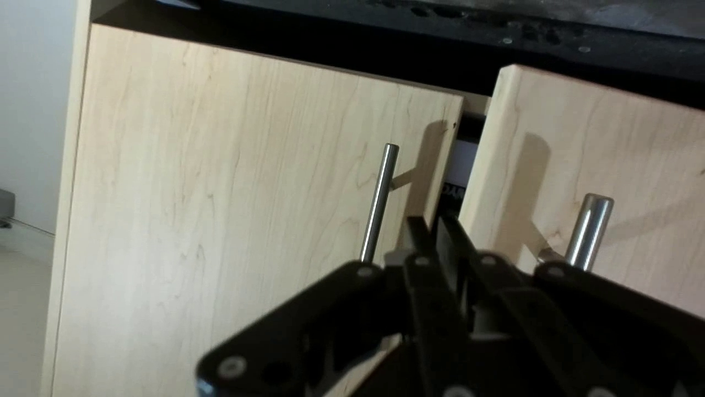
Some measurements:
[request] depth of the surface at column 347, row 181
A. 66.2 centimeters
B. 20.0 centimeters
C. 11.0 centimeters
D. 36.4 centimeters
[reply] D
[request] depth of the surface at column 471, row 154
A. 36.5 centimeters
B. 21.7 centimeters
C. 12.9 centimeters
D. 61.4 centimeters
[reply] A
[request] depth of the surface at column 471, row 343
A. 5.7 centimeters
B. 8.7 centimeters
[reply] B
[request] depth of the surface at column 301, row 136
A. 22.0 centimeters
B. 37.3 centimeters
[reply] B
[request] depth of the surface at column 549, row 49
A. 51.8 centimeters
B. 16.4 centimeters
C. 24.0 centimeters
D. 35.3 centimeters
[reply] D
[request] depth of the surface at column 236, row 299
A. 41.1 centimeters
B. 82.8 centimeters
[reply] A
